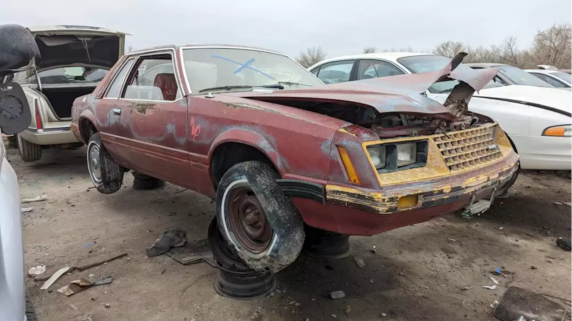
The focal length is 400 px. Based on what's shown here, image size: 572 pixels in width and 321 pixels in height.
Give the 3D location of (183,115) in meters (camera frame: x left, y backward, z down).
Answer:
(0.77, -2.99, -0.34)

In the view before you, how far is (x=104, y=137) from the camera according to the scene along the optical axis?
4133 millimetres

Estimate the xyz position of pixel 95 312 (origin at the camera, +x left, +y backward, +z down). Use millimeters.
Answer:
(1221, -2541, 973)

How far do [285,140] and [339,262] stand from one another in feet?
4.70

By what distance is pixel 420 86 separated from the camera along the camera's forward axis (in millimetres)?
2588

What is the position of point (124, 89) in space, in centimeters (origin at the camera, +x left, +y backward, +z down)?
(161, -396, -70)

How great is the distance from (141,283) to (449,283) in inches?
88.4

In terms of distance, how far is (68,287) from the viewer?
283 centimetres

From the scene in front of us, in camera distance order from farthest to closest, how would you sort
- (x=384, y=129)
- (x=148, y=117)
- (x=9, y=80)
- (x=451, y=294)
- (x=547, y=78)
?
(x=547, y=78)
(x=148, y=117)
(x=451, y=294)
(x=384, y=129)
(x=9, y=80)

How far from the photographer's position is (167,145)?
3.18 metres

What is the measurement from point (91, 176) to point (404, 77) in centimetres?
364

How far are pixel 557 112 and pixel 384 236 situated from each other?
83.1 inches

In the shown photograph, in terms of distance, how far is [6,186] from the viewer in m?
1.47

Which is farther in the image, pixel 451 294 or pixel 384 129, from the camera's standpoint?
pixel 451 294

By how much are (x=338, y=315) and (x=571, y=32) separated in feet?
123

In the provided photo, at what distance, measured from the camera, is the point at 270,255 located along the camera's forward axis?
230 cm

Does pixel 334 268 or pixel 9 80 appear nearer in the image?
pixel 9 80

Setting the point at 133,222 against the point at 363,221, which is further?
the point at 133,222

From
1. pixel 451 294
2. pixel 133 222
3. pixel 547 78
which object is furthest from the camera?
pixel 547 78

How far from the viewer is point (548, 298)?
265 cm

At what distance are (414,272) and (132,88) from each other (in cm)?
305

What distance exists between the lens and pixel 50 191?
5.26 meters

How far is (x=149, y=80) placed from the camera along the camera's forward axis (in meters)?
3.82
